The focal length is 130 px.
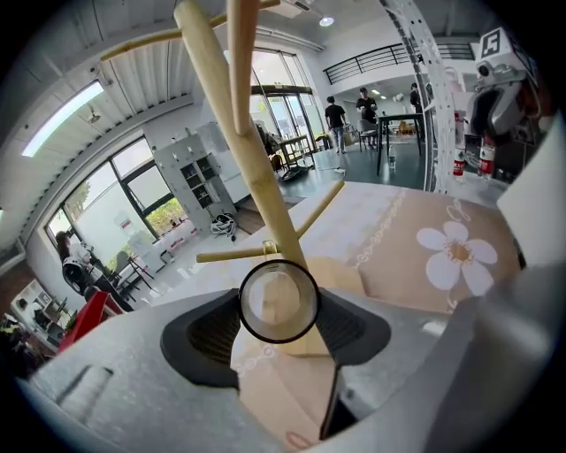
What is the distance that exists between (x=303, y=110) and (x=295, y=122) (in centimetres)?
79.6

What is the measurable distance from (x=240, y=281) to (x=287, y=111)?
543.8 centimetres

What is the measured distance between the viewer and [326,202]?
0.398ft

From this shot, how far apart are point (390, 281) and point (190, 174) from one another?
2882mm

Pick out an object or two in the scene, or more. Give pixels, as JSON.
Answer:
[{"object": "clear cup", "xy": [279, 302]}]

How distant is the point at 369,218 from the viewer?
275mm

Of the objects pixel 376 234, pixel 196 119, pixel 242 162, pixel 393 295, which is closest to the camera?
pixel 242 162

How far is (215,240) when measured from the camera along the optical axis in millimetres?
2255

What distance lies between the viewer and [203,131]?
6.781 ft

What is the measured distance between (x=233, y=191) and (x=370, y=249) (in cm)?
276.2

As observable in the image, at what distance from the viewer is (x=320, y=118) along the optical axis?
4.66 metres

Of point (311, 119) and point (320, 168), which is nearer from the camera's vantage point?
point (320, 168)

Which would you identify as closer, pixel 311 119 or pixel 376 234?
pixel 376 234

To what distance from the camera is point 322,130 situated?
4885 millimetres

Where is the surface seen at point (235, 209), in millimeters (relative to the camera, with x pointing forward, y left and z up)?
(2802, 986, 342)

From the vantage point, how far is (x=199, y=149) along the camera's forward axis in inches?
82.80

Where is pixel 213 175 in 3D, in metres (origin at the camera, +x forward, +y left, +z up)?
(2.373, 1.324, 0.970)

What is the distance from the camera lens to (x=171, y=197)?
2.50 metres
